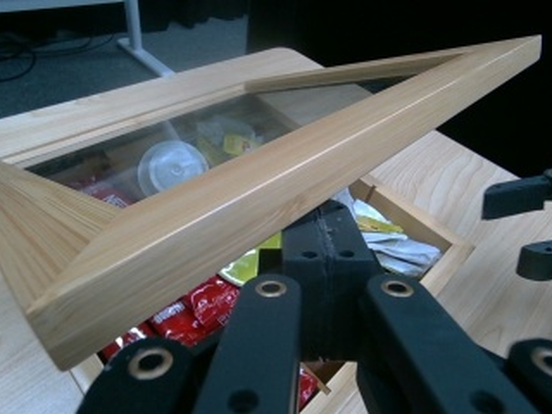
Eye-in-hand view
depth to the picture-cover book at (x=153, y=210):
can't see any picture-cover book
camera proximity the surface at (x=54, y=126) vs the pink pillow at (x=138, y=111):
not in this picture
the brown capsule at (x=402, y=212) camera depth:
not in the image
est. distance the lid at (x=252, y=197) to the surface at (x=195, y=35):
90.6 in
